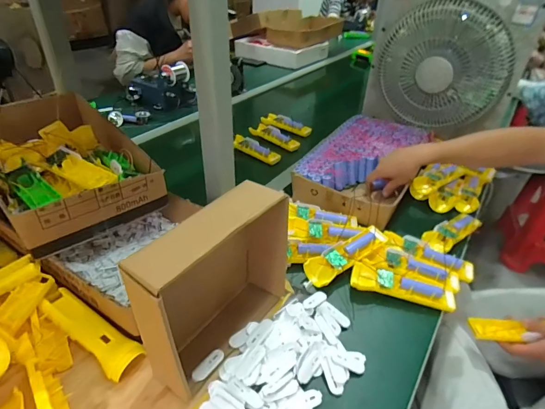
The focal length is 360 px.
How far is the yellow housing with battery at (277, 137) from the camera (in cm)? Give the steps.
Opposite edges: (250, 127), (298, 148)
Actual size ≈ 15.4 cm
Size in pixels = √((298 − 250)² + (148 − 127)²) = 52 px
Distance from the camera = focal length × actual size / size in pixels = 360 × 15.4 / 52 = 106.6 cm
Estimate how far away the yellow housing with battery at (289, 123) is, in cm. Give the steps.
Opposite edges: (262, 116), (311, 133)
Actual size ≈ 15.8 cm
Size in pixels = √((311 − 262)² + (133 − 116)²) = 52 px
Distance from the camera = focal length × actual size / size in pixels = 360 × 15.8 / 52 = 109.4 cm
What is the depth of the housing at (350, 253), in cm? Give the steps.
Opposite edges: (307, 279), (385, 236)
Actual size ≈ 15.4 cm
Size in pixels = √((385 − 307)² + (279 − 236)²) = 89 px
Distance from the camera = focal length × actual size / size in pixels = 360 × 15.4 / 89 = 62.3 cm
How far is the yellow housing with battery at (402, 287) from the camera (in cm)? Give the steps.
Opposite edges: (351, 273), (455, 302)
Actual size ≈ 17.6 cm
Size in pixels = √((455 − 351)² + (302 − 273)²) = 108 px
Distance from the camera = focal length × actual size / size in pixels = 360 × 17.6 / 108 = 58.7 cm
